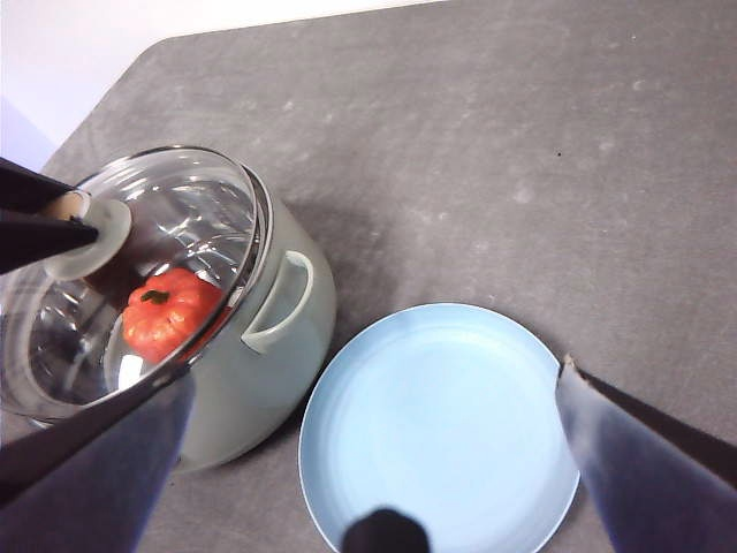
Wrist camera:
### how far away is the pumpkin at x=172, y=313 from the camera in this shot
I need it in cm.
Approx. 39 centimetres

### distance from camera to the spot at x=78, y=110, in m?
Approx. 1.21 metres

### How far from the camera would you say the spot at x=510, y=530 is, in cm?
Approx. 33 centimetres

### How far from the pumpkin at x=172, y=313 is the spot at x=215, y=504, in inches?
Approx. 6 inches

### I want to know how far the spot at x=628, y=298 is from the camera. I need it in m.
Approx. 0.39 metres

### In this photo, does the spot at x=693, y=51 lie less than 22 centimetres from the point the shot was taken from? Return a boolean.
False

